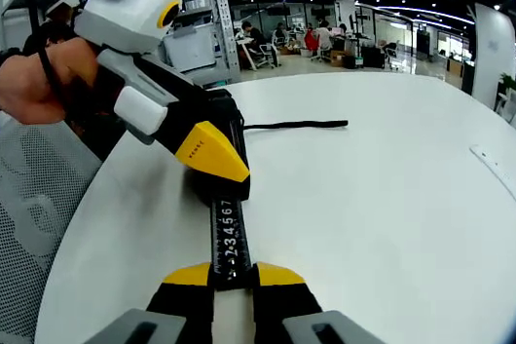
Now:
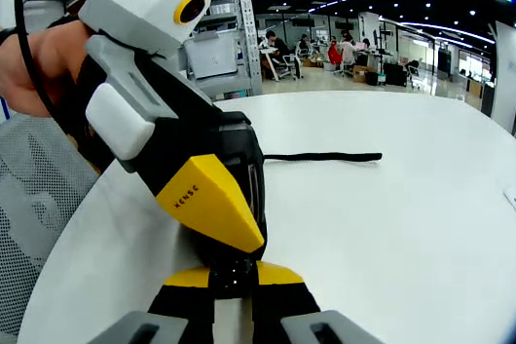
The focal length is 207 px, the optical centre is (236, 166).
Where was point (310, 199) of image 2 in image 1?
[289, 156]
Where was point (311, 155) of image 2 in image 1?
[287, 124]
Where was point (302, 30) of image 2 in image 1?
[278, 19]
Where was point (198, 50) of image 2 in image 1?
[177, 45]
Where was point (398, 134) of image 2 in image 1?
[366, 106]
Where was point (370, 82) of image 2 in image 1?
[348, 66]
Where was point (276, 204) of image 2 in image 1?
[262, 162]
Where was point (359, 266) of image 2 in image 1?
[335, 200]
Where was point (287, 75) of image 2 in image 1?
[265, 64]
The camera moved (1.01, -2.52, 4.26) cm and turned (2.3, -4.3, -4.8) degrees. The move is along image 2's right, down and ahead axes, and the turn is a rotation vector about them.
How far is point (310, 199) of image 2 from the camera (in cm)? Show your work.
Match in image 1: (289, 156)
Lens distortion: small
With the camera's turn undone = (289, 156) rotated by (-2.3, 4.3, 4.8) degrees = (306, 169)
Parallax in y = 169 - 199 = -30 px
Pixels from centre = 169 - 166 = 3 px
Depth = (focal length · move down - pixels from centre · move ahead) / parallax = (207 · (-2.52) - 3 · 4.26) / (-30) = (-521.64 - 12.78) / (-30) = -534.42 / (-30) = 17.8 cm
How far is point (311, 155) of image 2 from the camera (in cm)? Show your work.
Match in image 1: (287, 124)
Lens distortion: small
With the camera's turn undone = (287, 124) rotated by (-2.3, 4.3, 4.8) degrees = (306, 137)
Parallax in y = 137 - 155 = -18 px
Pixels from centre = 137 - 166 = -29 px
Depth = (focal length · move down - pixels from centre · move ahead) / parallax = (207 · (-2.52) - (-29) · 4.26) / (-18) = (-521.64 - (-123.54)) / (-18) = -398.1 / (-18) = 22.1 cm
